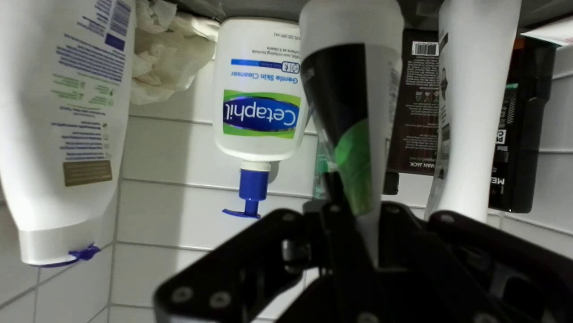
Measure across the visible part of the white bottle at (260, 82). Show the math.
Actual span ≈ 18.6 cm
Endpoints: (260, 18), (260, 200)
Span in pixels = 200 - 18 = 182 px
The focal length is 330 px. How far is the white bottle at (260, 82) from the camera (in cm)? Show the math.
Distance from the camera = focal length · actual span / span in pixels = 330 · 18.6 / 182 = 33.7 cm
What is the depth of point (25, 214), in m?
0.212
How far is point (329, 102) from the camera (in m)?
0.133
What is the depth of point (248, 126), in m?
0.332
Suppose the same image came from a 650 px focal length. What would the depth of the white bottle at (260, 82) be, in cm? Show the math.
Distance from the camera = focal length · actual span / span in pixels = 650 · 18.6 / 182 = 66.4 cm
